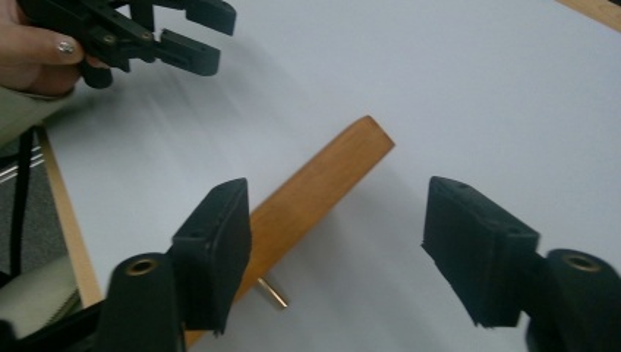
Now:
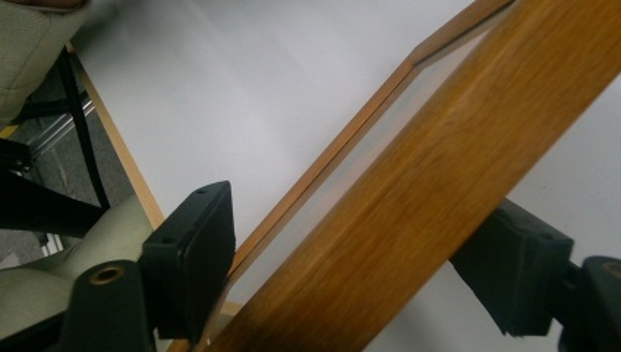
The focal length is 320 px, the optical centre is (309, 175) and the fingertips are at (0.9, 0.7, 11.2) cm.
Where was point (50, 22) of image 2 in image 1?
[36, 106]
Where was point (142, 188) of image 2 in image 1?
[78, 248]
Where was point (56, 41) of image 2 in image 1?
[33, 118]
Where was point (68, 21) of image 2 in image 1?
[49, 105]
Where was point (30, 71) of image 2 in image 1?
[1, 137]
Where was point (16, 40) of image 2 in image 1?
[4, 115]
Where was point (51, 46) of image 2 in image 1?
[29, 121]
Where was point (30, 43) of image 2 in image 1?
[13, 118]
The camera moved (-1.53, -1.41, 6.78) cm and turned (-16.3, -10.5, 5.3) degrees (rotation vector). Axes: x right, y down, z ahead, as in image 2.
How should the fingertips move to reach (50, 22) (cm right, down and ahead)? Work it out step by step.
Match in image 1: (36, 106)
Lens distortion: small
Corrected for the turn = (36, 106) rotated by (16.3, 10.5, -5.3) degrees = (97, 41)
Disparity in x = 97 - 50 = 47 px
Pixels from centre = 97 - 309 = -212 px
Depth = (focal length * move right - pixels from centre * move ahead) / disparity = (320 * (-1.53) - (-212) * 6.78) / 47 = (-489.6 - (-1437.36)) / 47 = 947.76 / 47 = 20.2 cm
Right of the camera: about -16.6 cm
Down from the camera: about -9.8 cm
Offset = (right, down, depth) - fingertips = (-16.6, -9.8, 20.2) - (0.9, 0.7, 11.2) = (-17.5, -10.5, 9.0) cm
Would the fingertips close on that exact spot? no
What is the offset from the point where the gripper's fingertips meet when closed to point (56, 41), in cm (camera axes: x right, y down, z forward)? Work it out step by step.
Match in image 1: (33, 118)
Lens distortion: small
Corrected for the turn = (33, 118) rotated by (16.3, 10.5, -5.3) degrees = (98, 54)
Disparity in x = 98 - 56 = 42 px
Pixels from centre = 98 - 309 = -211 px
Depth = (focal length * move right - pixels from centre * move ahead) / disparity = (320 * (-1.53) - (-211) * 6.78) / 42 = (-489.6 - (-1430.58)) / 42 = 940.98 / 42 = 22.4 cm
Right of the camera: about -18.0 cm
Down from the camera: about -9.5 cm
Offset = (right, down, depth) - fingertips = (-18.0, -9.5, 22.4) - (0.9, 0.7, 11.2) = (-18.9, -10.2, 11.2) cm
Would the fingertips close on that exact spot? no
